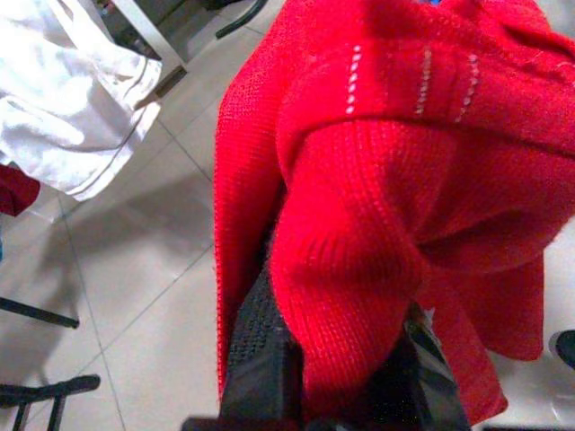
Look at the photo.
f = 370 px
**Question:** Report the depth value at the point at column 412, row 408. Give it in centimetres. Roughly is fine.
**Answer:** roughly 5 cm

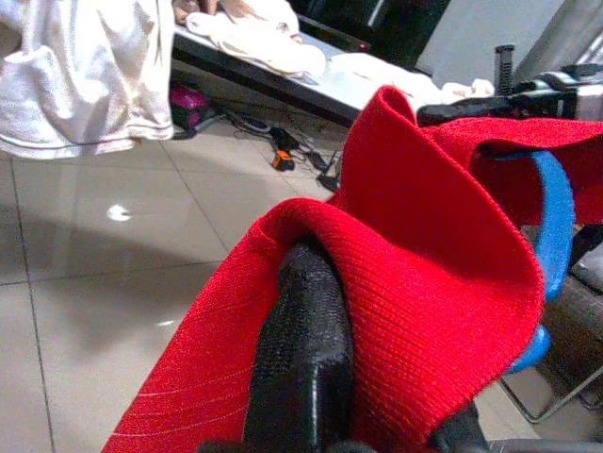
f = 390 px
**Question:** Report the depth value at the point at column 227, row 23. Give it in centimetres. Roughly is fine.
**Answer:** roughly 50 cm

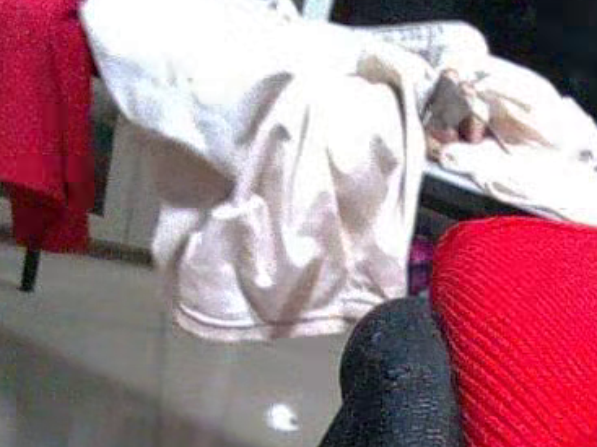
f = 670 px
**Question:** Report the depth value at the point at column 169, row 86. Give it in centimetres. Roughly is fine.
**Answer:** roughly 49 cm

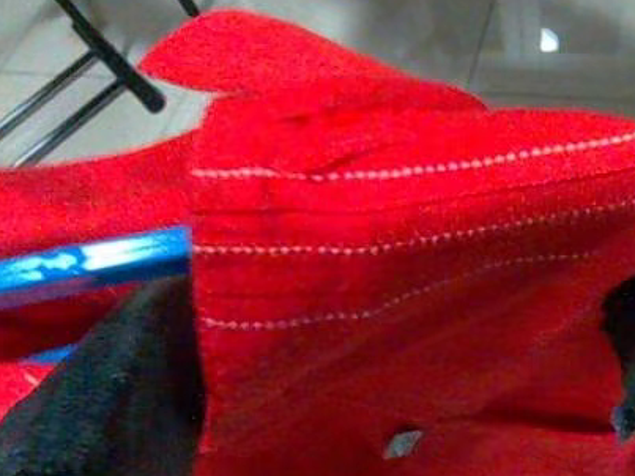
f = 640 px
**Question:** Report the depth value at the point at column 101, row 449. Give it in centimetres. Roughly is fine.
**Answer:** roughly 7 cm

